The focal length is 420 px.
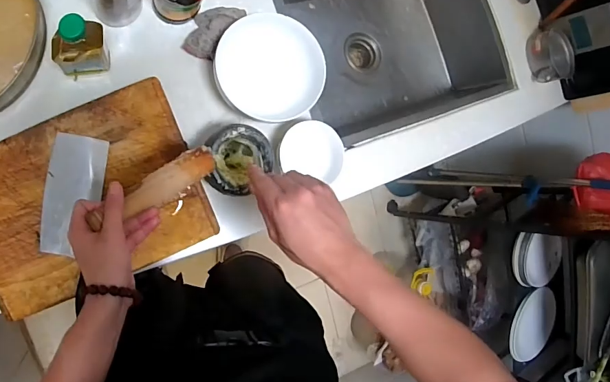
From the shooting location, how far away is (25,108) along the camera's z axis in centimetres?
55.2

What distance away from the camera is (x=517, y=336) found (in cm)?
115.7

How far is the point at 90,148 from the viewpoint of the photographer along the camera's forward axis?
1.885 ft

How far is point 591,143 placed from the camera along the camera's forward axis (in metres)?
1.11

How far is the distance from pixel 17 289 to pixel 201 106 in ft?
1.40

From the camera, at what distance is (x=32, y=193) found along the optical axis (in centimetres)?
55.1

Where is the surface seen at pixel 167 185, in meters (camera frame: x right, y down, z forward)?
(-0.158, -0.006, 0.469)

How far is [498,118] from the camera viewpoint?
2.996 feet

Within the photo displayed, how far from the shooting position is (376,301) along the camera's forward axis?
42.9 centimetres

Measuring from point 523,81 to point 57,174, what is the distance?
105.4 centimetres

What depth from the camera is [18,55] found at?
21.64 inches

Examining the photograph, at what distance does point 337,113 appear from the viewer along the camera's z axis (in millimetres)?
1021

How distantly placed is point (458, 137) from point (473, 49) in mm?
464

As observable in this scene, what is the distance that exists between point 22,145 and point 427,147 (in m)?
0.74

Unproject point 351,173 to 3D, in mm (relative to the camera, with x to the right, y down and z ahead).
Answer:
(86, -31, 775)

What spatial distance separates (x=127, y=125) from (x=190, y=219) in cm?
17.6

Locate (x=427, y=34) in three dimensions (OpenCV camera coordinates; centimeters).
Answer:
(36.2, -43.1, 110.9)

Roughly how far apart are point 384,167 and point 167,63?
0.44 m
